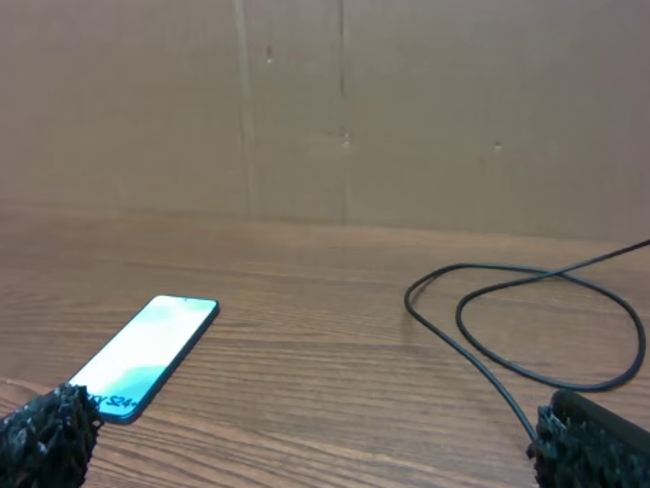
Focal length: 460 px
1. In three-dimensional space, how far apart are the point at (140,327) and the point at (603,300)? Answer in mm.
447 mm.
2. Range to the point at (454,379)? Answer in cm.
36.2 cm.
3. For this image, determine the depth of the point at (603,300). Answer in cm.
44.7 cm.
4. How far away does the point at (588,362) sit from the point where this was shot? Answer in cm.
37.1 cm.
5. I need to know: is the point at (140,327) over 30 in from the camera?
No.
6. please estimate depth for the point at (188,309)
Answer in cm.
45.6 cm.
